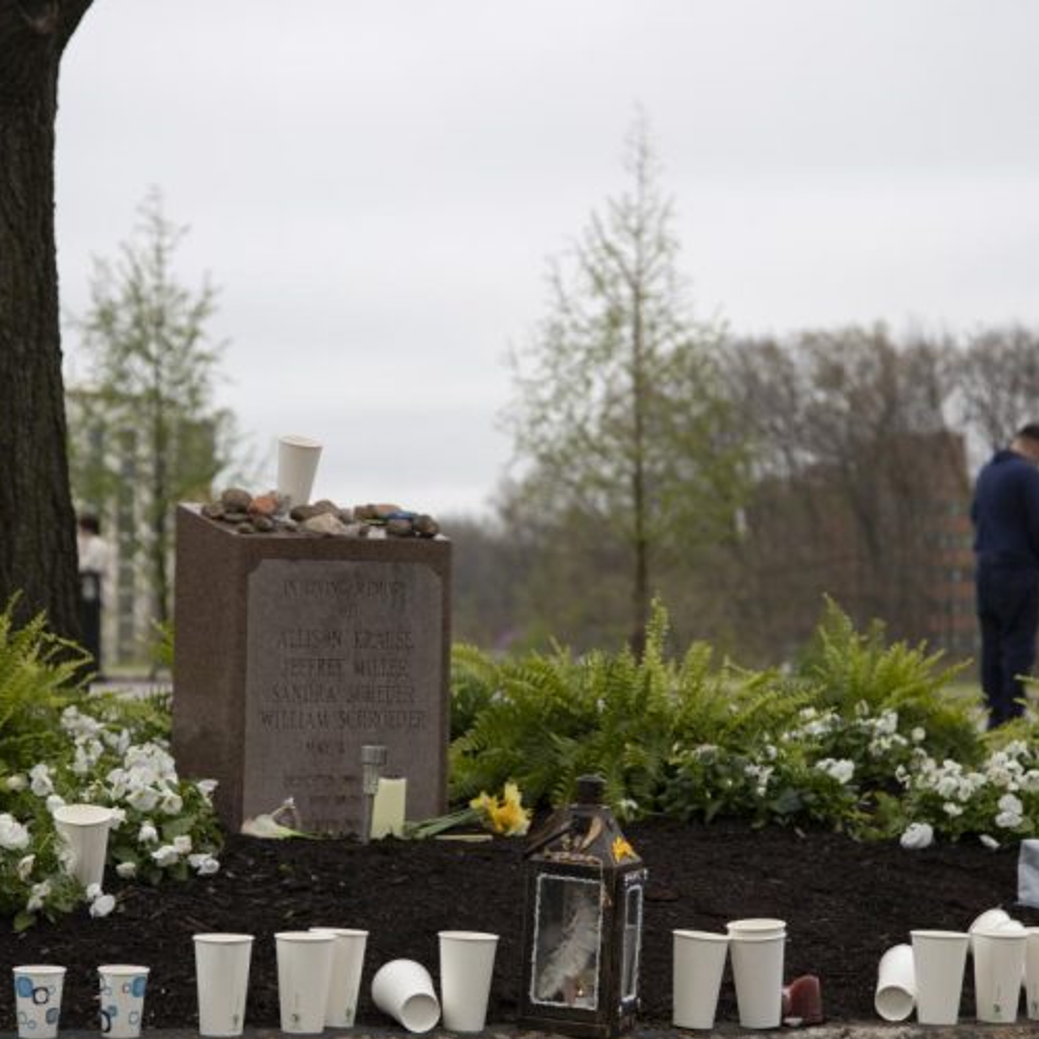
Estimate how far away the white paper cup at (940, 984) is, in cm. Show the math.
Endpoints: (939, 930), (939, 1026)
Physical span ≈ 25.2 cm
Span in the image = 1026 − 930 = 96 px
Focal length ≈ 2000 px
Depth = focal length × physical span / span in the image = 2000 × 25.2 / 96 = 525.0 cm
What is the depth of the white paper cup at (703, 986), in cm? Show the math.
Endpoints: (700, 930), (698, 1031)
Physical span ≈ 25.4 cm
Span in the image = √((700 − 698)² + (1031 − 930)²) = 101 px
Depth = focal length × physical span / span in the image = 2000 × 25.4 / 101 = 503.0 cm
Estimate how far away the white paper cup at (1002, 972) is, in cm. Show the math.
Endpoints: (1002, 922), (1006, 1024)
Physical span ≈ 26.8 cm
Span in the image = √((1006 − 1002)² + (1024 − 922)²) = 102 px
Depth = focal length × physical span / span in the image = 2000 × 26.8 / 102 = 525.5 cm
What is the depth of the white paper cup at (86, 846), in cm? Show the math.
Endpoints: (87, 804), (87, 889)
Physical span ≈ 24.2 cm
Span in the image = 889 − 804 = 85 px
Depth = focal length × physical span / span in the image = 2000 × 24.2 / 85 = 569.4 cm
